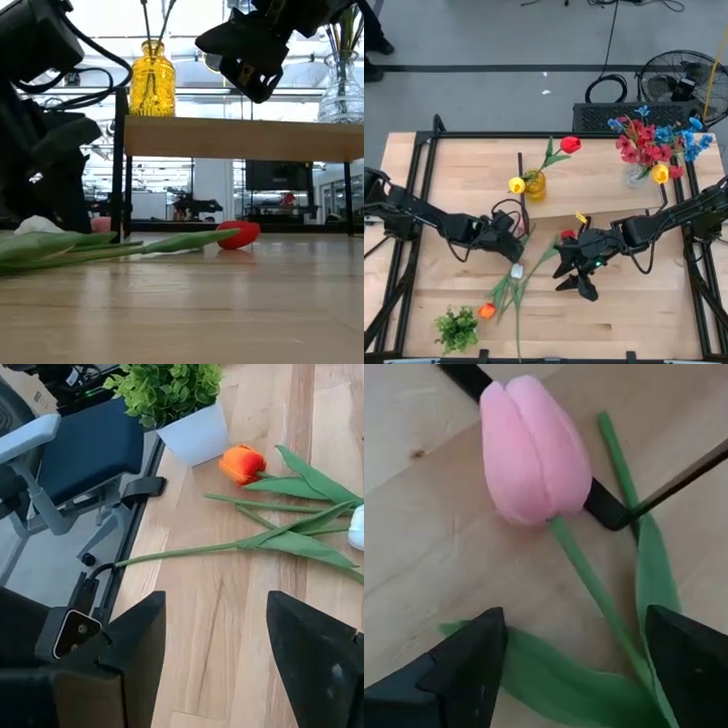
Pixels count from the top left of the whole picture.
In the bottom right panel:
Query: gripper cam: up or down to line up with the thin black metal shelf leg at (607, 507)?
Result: Up
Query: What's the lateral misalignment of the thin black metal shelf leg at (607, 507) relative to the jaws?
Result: Right: 1.2 centimetres
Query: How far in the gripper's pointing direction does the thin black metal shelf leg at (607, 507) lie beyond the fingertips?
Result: 1.8 centimetres
